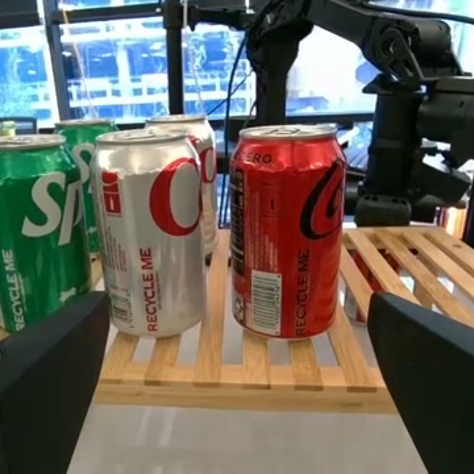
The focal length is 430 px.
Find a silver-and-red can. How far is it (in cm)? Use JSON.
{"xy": [144, 165], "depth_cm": 22.7}
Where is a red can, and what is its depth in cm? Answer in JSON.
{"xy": [287, 163], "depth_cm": 21.8}
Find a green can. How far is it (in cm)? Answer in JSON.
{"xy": [24, 175], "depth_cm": 23.3}
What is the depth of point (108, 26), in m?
3.277
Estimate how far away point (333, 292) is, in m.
0.257
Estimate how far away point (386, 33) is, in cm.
46.6
